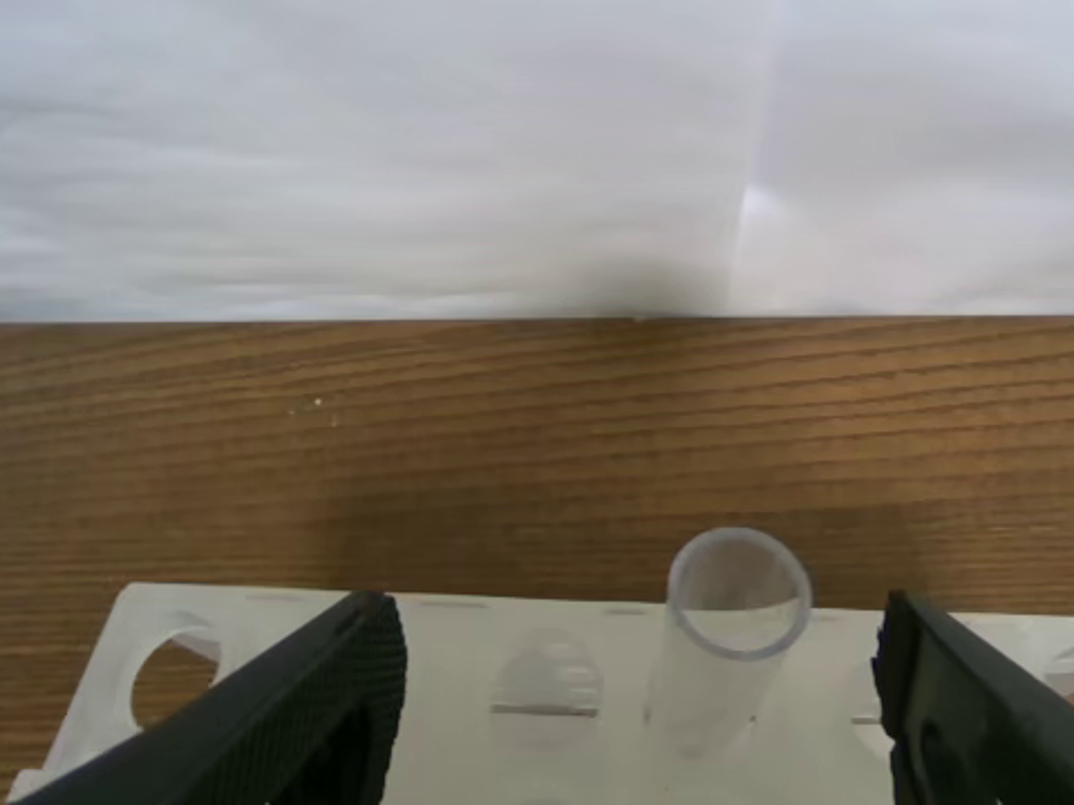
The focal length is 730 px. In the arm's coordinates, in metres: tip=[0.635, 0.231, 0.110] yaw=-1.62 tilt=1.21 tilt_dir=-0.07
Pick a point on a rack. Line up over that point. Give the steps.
Rack: at (504, 669)
Going straight down, the gripper lands at: (648, 679)
Offset right in the picture: about -0.024 m
Offset up in the picture: about 0.001 m
Picture right, in the arm's axes = (cos(yaw), sin(yaw)) = (cos(-1.62), sin(-1.62)) = (-0.049, -0.999)
Picture up, in the arm's axes = (-sin(yaw), cos(yaw)) = (0.999, -0.049)
Move = offset right * picture right + offset up * picture up = -0.024 * (-0.049, -0.999) + 0.001 * (0.999, -0.049) = (0.002, 0.024) m
New position = tip + move = (0.635, 0.231) + (0.002, 0.024) = (0.637, 0.255) m
Distance to move = sqrt(0.002^2 + 0.024^2) = 0.024 m
Already lined up (within 0.02 m)? 0.024 >= 0.02, so no
